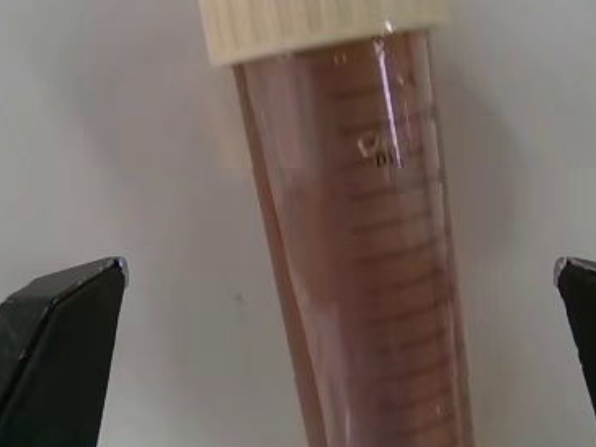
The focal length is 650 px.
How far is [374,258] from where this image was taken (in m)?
0.104

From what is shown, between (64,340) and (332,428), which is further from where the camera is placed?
(332,428)

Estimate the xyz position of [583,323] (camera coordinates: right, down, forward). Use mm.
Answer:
(43, 15, 97)

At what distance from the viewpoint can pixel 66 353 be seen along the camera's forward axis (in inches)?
2.93

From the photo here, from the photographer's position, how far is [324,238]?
105mm

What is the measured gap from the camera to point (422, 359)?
11.0 centimetres

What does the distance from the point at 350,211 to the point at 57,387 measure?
5.1 centimetres

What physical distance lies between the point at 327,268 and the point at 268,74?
1.28 inches

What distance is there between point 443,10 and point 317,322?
55mm

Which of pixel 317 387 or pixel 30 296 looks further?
pixel 317 387

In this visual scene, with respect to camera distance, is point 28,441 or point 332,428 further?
point 332,428

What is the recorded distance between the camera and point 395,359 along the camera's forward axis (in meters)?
0.109

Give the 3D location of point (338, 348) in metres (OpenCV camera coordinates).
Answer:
(0.007, 0.022, 0.110)

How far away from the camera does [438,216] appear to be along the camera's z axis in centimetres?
10.7

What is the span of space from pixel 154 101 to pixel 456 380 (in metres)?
0.075

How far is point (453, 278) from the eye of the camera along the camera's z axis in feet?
0.379

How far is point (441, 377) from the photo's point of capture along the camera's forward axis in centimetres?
11.2

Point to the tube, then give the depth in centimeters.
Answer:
(356, 310), 10.7 centimeters
